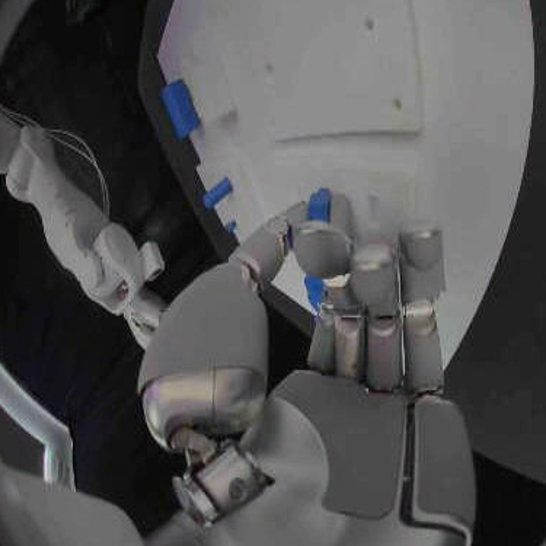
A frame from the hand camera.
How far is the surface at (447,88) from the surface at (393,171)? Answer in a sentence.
A string stretched from the surface at (447,88) to the surface at (393,171) would measure 4.3 cm.
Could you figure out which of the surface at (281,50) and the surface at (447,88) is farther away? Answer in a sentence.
Between the surface at (281,50) and the surface at (447,88), the one lying at greater depth is the surface at (281,50).
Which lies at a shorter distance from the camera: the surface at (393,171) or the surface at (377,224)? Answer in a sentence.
When the surface at (393,171) and the surface at (377,224) are compared by distance to the camera, the closer is the surface at (393,171).
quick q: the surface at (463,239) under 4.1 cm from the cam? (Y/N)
N
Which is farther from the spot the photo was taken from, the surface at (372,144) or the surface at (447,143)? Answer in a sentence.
Out of the surface at (372,144) and the surface at (447,143), the one further from the camera is the surface at (372,144).
